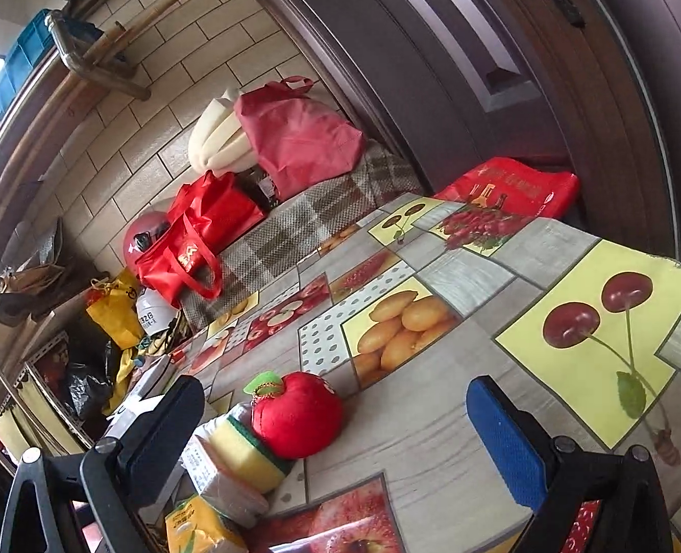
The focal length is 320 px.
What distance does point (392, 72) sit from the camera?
0.665m

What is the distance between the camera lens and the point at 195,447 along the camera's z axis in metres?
0.197

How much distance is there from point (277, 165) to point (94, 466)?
0.771m

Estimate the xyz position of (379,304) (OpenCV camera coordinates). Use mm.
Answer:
(42, 30, 339)

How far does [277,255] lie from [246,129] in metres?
0.343

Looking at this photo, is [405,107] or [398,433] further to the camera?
[405,107]

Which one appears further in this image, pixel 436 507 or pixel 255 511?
pixel 255 511

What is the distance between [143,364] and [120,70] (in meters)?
1.057

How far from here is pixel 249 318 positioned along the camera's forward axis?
0.595m

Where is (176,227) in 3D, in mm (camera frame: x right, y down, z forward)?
(-455, -139, 788)

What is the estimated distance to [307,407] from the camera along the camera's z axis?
19.5cm

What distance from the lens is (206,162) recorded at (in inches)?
32.06

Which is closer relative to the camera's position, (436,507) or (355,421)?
(436,507)

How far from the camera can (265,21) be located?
0.895 m

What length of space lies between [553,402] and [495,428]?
0.259 feet

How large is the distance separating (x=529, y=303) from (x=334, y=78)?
2.778 ft

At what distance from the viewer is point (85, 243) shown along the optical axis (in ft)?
3.453

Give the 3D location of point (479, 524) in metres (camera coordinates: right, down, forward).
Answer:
(0.063, 0.110, 0.098)

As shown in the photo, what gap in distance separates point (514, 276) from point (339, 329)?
0.194 m

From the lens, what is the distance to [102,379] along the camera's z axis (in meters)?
0.886

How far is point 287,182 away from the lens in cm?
77.9

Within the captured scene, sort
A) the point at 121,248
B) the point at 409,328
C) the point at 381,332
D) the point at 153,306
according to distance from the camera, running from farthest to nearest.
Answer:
the point at 121,248
the point at 153,306
the point at 381,332
the point at 409,328

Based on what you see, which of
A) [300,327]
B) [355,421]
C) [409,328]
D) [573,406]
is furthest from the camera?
[300,327]
